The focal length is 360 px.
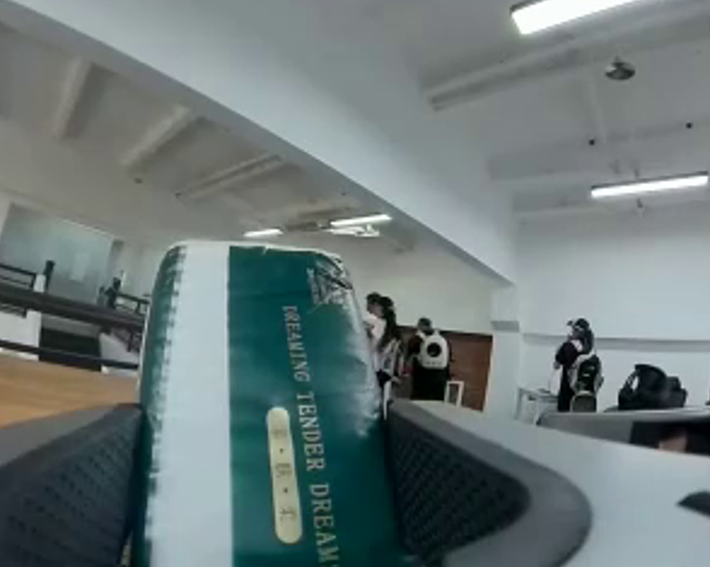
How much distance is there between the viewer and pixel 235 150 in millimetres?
4928

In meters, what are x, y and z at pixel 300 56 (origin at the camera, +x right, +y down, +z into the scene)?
(-0.298, -1.466, 2.073)

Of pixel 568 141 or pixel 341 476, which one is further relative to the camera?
pixel 568 141

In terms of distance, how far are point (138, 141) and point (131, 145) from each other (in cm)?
28.6

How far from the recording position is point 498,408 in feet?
16.30

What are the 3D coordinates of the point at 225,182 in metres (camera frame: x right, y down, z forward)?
(-2.070, -1.647, 5.507)

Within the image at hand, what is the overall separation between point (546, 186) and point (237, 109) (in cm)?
431.0

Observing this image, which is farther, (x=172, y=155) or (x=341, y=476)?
(x=172, y=155)

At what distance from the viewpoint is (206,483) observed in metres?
0.07

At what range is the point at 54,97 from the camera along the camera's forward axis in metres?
3.58

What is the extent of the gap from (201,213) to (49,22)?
238.35 inches

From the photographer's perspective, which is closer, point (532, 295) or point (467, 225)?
point (467, 225)

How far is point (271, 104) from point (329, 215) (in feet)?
13.71

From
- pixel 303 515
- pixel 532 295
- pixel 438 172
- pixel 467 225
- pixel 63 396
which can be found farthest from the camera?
pixel 532 295

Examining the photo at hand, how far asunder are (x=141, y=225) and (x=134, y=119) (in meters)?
2.29

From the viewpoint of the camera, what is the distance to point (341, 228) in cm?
555.8

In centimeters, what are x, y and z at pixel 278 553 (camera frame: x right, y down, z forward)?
(-1.4, 6.2, 7.3)

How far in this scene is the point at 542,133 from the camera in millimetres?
3739

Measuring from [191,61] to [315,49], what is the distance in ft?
3.34

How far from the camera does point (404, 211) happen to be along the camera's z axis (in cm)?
289.9

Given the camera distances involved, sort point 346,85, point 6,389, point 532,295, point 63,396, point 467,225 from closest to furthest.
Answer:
1. point 6,389
2. point 63,396
3. point 346,85
4. point 467,225
5. point 532,295

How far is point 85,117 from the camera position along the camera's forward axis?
4.13m

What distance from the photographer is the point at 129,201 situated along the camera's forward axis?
5691 millimetres
